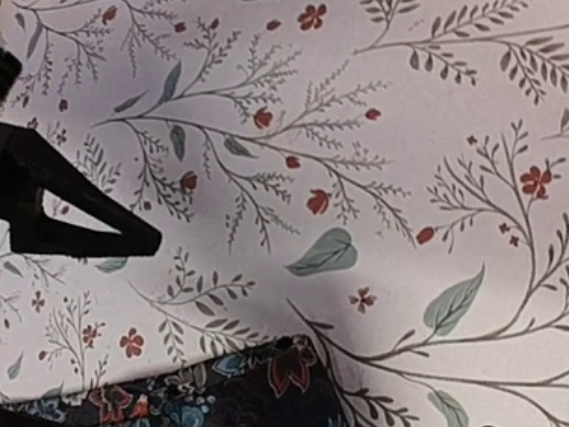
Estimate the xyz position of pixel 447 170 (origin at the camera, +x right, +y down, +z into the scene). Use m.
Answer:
(0.069, -0.018, 0.210)

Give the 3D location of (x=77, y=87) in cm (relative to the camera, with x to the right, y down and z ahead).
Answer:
(-14.8, -9.0, 34.2)

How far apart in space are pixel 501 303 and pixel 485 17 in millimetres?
128

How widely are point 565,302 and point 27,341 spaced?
1.040ft

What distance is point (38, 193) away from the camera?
21.0 cm

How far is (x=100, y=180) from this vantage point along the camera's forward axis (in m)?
0.308

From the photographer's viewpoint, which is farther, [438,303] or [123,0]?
[123,0]

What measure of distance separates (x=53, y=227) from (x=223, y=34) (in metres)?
0.145

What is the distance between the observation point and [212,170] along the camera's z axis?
26.8 cm

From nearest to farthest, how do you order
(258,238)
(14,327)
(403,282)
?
(403,282) < (258,238) < (14,327)

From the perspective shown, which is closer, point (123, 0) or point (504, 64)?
point (504, 64)

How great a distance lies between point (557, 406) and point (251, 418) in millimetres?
115

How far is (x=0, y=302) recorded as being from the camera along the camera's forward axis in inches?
13.25

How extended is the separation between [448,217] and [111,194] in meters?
0.197

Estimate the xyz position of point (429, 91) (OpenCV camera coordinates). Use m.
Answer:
(0.065, -0.054, 0.221)

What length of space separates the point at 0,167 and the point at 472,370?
207 mm

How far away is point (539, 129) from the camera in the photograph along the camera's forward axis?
194 mm

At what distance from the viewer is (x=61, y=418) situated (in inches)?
10.90

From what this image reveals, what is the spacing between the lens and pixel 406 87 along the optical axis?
0.741 ft

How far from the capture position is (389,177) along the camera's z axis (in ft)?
0.726

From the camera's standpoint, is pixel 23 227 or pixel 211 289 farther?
pixel 211 289

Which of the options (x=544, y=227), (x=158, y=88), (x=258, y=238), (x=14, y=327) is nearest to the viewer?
(x=544, y=227)

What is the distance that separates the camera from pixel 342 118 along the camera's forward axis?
0.782 ft
